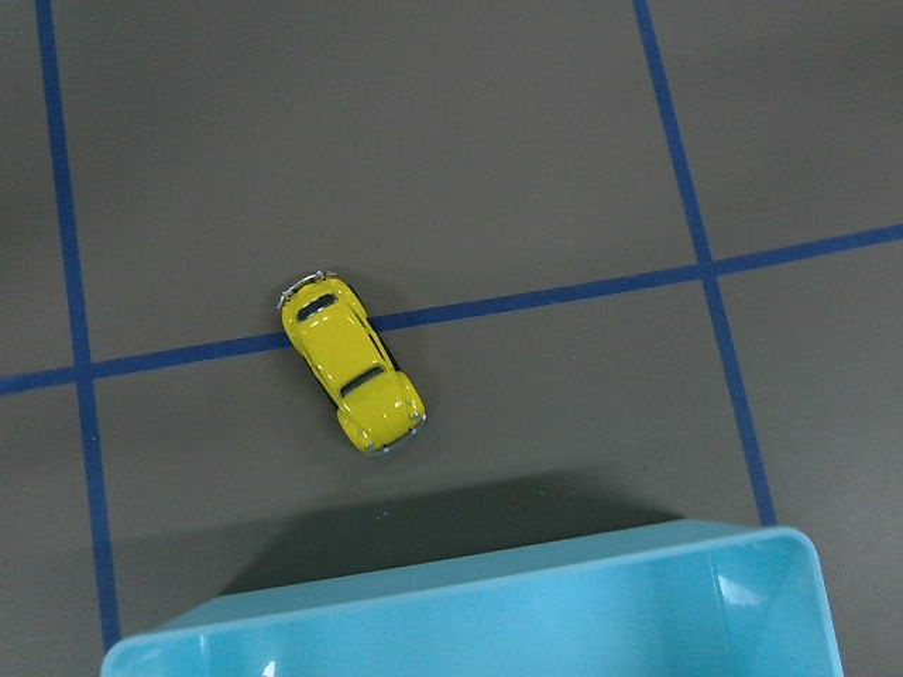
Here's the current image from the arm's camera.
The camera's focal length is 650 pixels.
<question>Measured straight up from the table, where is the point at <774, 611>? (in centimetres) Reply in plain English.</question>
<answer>It's 6.0 cm up.</answer>
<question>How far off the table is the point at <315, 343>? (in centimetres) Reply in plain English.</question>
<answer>Its height is 3.3 cm.</answer>
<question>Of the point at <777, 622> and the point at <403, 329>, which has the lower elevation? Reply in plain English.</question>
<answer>It's the point at <403, 329>.</answer>
